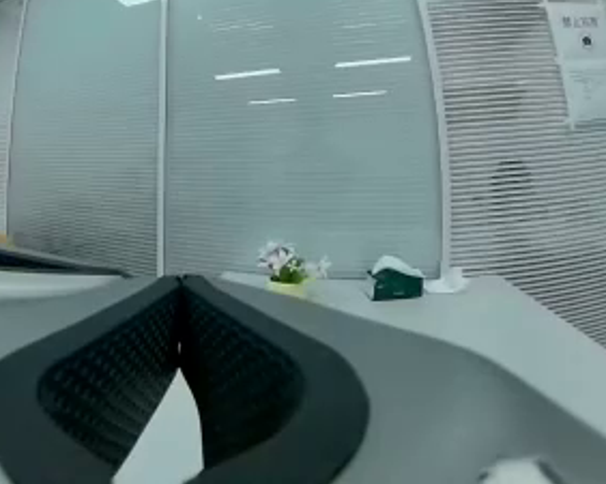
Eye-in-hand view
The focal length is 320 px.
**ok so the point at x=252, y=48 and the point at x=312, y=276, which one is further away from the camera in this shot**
The point at x=252, y=48

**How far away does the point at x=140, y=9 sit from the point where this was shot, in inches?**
43.1 inches

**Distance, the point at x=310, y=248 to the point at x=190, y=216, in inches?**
19.0 inches

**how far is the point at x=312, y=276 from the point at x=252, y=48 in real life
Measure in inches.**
34.3 inches

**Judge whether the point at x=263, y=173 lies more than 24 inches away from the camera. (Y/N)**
Y

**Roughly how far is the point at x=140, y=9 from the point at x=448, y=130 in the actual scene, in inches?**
55.7 inches

